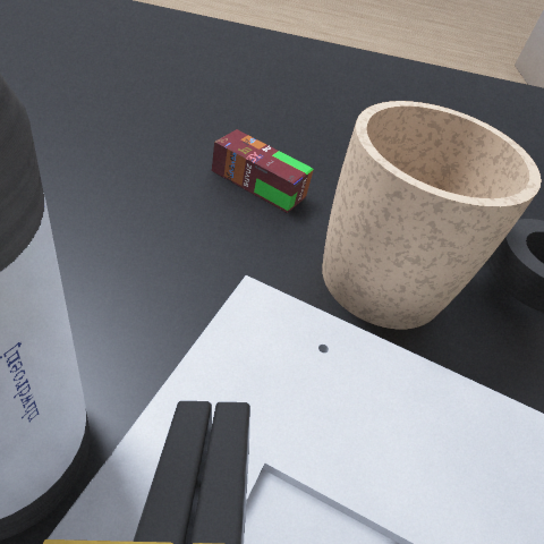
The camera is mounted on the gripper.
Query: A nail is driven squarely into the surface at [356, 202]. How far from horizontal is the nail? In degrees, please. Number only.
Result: 2
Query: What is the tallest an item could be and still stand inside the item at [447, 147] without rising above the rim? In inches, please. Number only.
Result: 2.9
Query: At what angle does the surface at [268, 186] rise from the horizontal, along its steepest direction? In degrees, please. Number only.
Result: 90
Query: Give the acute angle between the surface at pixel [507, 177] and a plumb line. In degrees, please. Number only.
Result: 1
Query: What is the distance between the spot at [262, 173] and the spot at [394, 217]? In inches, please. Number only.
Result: 4.0
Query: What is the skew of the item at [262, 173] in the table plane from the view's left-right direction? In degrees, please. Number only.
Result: 34
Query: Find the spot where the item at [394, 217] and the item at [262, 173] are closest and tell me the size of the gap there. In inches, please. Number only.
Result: 1.2
